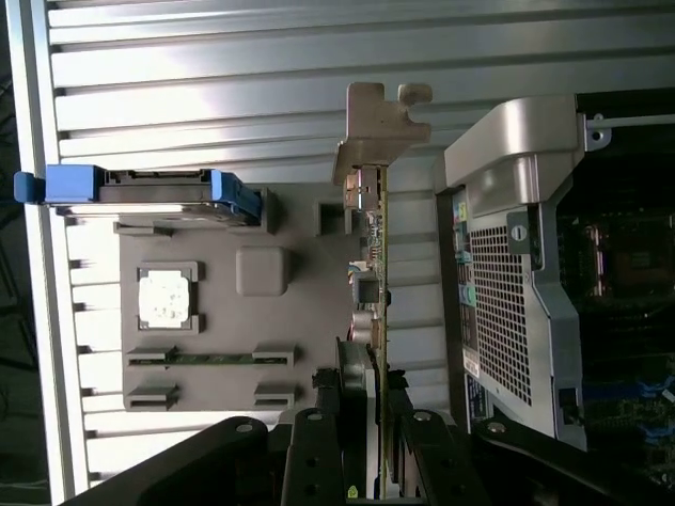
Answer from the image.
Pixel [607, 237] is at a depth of 0.37 metres.
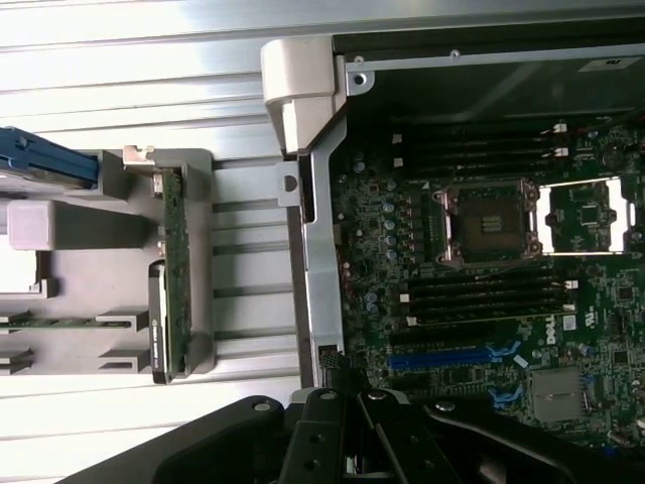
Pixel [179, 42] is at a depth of 0.37 metres.
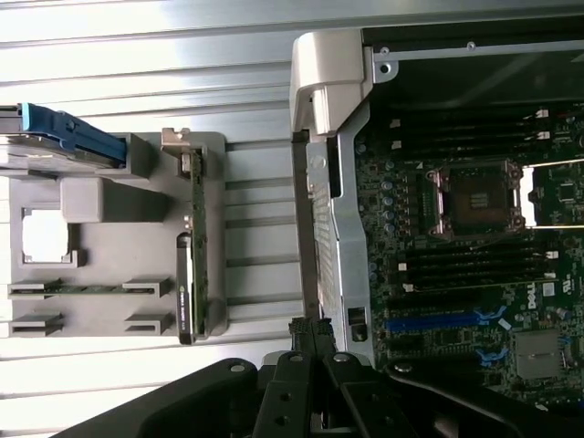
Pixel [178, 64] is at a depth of 0.37 metres.
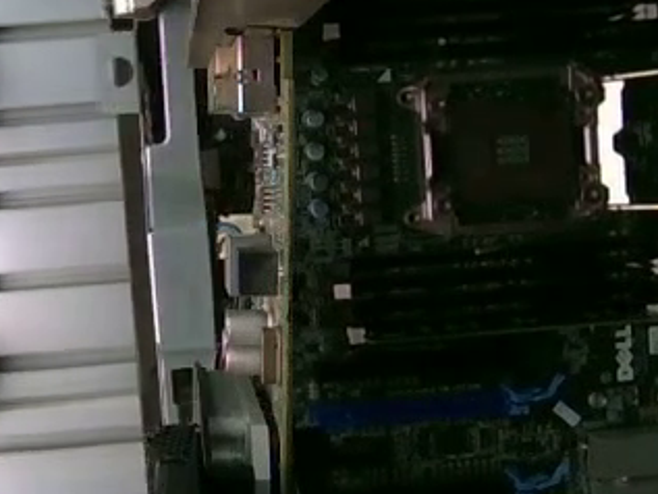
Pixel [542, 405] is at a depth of 0.41 metres.
